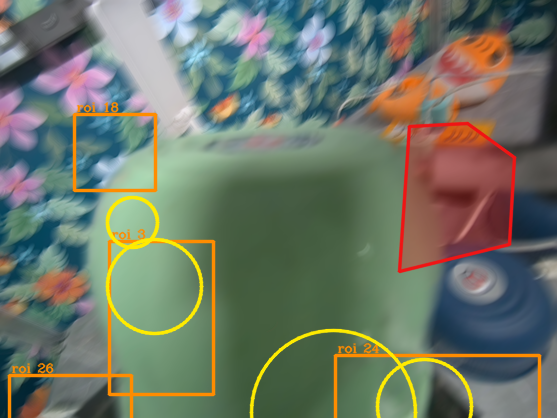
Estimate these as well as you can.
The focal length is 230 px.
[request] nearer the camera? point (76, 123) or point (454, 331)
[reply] Point (454, 331)
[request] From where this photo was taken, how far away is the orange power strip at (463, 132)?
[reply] ~379mm
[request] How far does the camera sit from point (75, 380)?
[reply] ~405mm
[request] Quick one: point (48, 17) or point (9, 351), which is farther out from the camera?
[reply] Point (9, 351)
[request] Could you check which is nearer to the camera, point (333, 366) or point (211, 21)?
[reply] Point (333, 366)
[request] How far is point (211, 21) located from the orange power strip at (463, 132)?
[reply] ~473mm
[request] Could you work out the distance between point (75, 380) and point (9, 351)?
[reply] ~190mm
